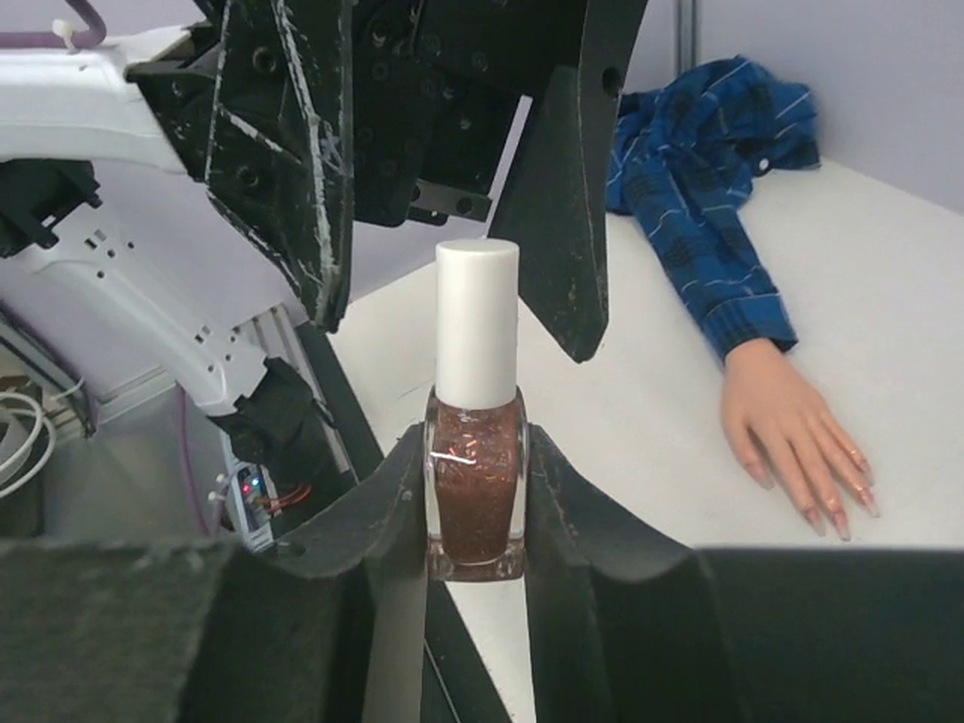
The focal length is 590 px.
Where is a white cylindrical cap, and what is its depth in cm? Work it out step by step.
Position in the image: (476, 302)
Endpoints: (438, 324), (517, 325)
Apparent size = sqrt((517 - 438)**2 + (325 - 324)**2) = 79 px
True size ~ 1.5 cm
Depth = focal length * true size / apparent size = 590 * 1.5 / 79 = 11.2 cm
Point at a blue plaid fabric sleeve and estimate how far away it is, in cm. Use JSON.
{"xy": [695, 139], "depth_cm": 77.6}
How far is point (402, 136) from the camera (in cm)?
18.2
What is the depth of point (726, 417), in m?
0.545
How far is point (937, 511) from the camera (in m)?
0.463
